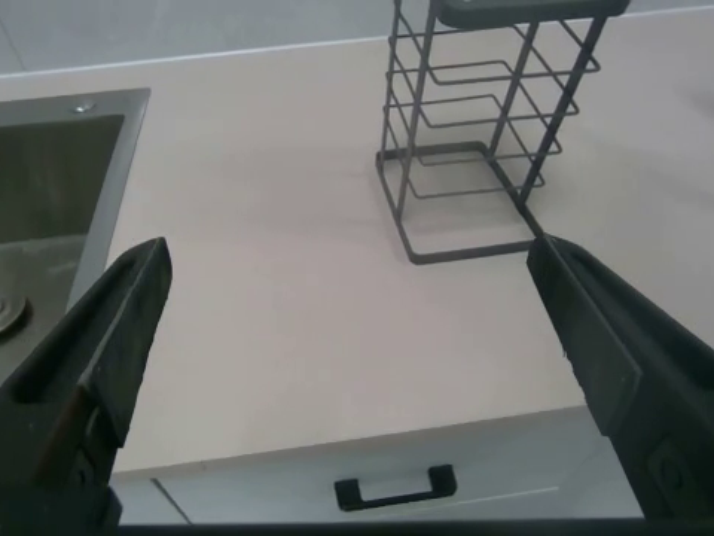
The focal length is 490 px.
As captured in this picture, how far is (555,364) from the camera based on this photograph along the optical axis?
0.357m

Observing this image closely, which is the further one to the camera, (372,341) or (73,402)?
(372,341)

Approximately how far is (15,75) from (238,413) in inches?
26.19

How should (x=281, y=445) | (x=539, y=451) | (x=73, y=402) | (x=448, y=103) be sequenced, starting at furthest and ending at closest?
(x=448, y=103), (x=539, y=451), (x=281, y=445), (x=73, y=402)

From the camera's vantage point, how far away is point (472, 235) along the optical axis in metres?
0.446

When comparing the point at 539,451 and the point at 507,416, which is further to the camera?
the point at 539,451

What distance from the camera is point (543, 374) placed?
1.150 ft

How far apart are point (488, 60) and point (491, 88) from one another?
8.9 cm

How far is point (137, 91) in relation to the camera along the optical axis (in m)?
0.631

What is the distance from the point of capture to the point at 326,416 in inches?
12.67

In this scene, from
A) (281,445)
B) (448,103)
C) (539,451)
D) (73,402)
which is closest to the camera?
(73,402)

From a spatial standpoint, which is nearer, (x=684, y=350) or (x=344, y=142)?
(x=684, y=350)

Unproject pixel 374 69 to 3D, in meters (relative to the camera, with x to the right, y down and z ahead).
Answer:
(0.022, -0.273, 0.673)

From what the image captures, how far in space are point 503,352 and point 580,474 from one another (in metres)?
0.278

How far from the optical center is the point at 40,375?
78 millimetres

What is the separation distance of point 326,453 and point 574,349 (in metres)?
0.236

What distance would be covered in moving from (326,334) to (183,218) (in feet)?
0.631

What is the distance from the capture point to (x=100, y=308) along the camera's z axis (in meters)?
0.095

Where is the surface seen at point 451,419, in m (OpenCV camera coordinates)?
(0.062, 0.100, 0.324)

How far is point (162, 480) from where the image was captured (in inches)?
12.32

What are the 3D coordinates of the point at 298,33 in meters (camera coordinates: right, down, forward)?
(-0.088, -0.346, 0.714)

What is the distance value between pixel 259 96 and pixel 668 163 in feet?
1.559

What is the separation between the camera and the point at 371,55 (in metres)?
0.702
